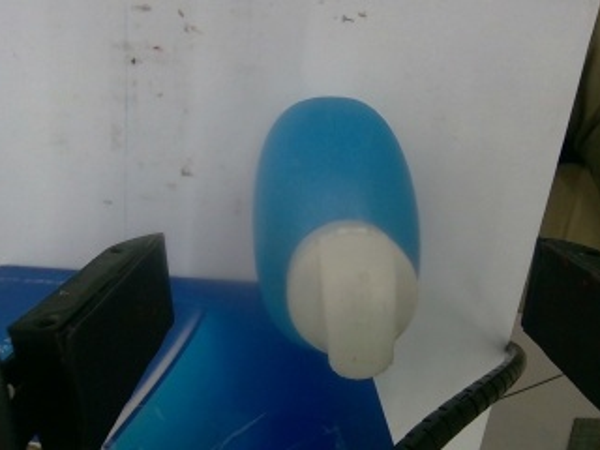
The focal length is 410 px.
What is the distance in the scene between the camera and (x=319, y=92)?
269 mm

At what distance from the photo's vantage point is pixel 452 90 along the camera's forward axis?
0.271 m

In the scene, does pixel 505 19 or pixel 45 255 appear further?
pixel 45 255

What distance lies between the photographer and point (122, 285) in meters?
0.077

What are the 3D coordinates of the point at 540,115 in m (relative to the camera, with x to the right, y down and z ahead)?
(0.165, -0.075, 0.274)

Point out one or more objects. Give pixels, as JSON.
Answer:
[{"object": "bottle", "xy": [334, 179]}]

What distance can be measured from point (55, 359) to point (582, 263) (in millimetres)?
95

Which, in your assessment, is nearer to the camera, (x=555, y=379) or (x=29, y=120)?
(x=29, y=120)

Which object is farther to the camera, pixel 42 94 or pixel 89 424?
pixel 42 94

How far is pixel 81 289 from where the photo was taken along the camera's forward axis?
0.073 m

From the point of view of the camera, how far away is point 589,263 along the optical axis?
7.8 centimetres

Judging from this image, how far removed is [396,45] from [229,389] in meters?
0.228

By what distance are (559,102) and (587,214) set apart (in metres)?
0.189

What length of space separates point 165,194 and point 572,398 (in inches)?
49.34

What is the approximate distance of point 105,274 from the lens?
0.078 meters

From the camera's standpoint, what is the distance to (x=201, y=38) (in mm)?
258

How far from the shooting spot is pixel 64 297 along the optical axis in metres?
0.070

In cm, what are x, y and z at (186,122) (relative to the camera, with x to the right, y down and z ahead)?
(-7.5, -6.8, 27.0)
